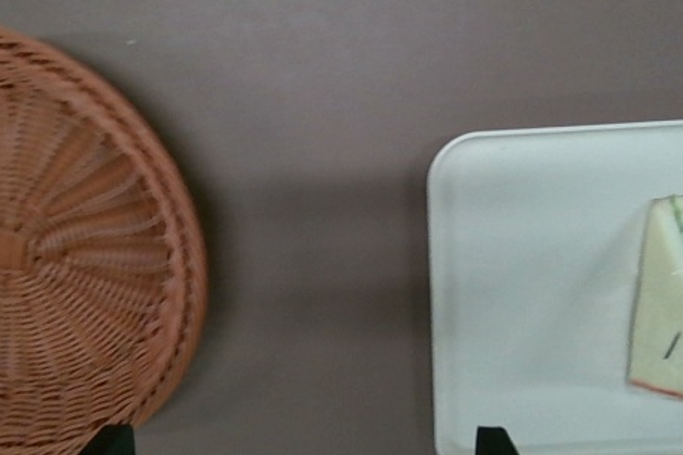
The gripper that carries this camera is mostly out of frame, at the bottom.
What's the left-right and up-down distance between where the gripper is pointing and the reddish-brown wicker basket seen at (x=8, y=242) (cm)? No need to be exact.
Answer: 23 centimeters to the left, 2 centimeters up
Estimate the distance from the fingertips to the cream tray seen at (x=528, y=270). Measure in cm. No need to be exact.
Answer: 29 centimeters
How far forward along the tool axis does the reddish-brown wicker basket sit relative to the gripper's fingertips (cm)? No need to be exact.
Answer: 24 centimeters
